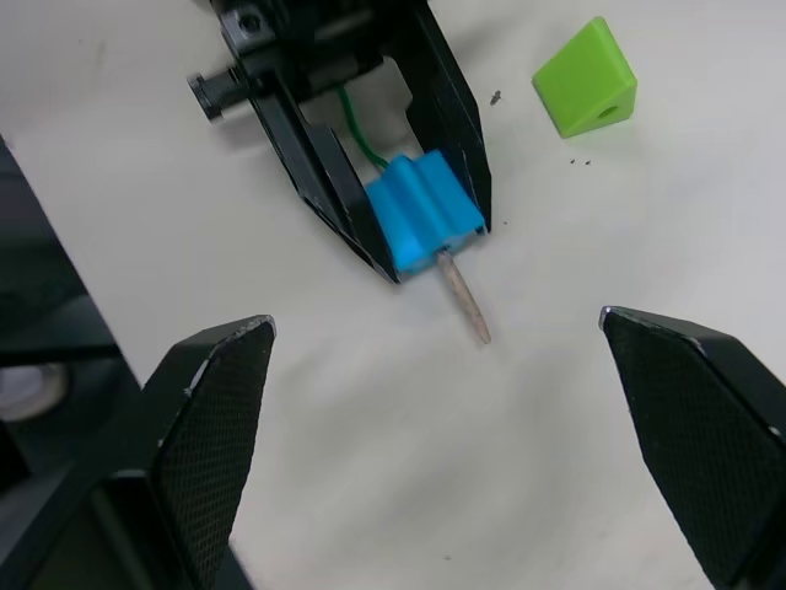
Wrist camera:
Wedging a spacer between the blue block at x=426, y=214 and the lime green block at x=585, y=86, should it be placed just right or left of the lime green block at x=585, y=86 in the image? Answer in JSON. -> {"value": "left"}
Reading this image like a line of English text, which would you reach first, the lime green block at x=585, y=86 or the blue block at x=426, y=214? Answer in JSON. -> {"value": "the blue block"}
